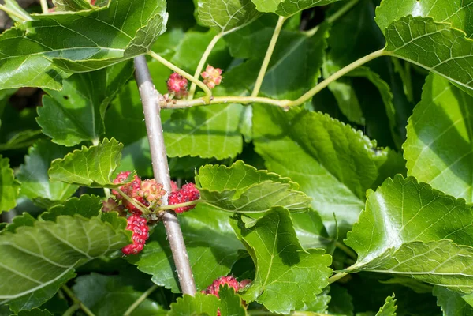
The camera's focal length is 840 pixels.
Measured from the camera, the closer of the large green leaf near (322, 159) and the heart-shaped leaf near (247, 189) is the heart-shaped leaf.
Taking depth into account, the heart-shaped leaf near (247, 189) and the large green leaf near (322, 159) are 5.0 inches apart.
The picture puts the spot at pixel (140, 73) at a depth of 19.0 inches.
